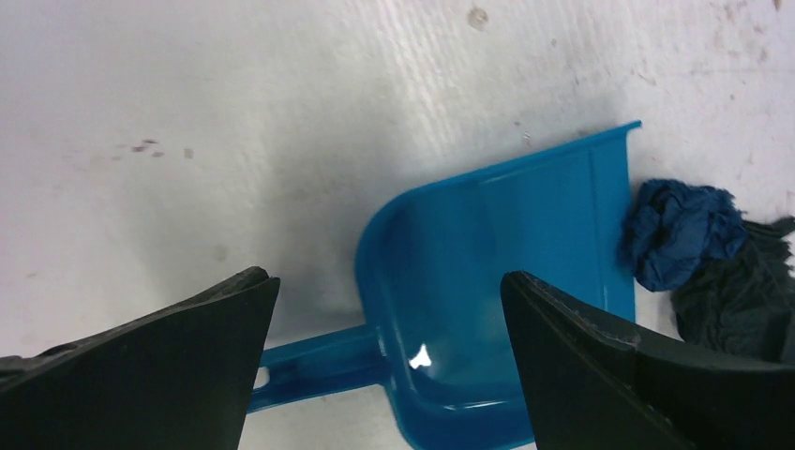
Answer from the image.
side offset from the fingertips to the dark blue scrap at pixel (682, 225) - 0.110 m right
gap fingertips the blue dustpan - 0.061 m
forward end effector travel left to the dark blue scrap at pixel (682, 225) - 0.014 m
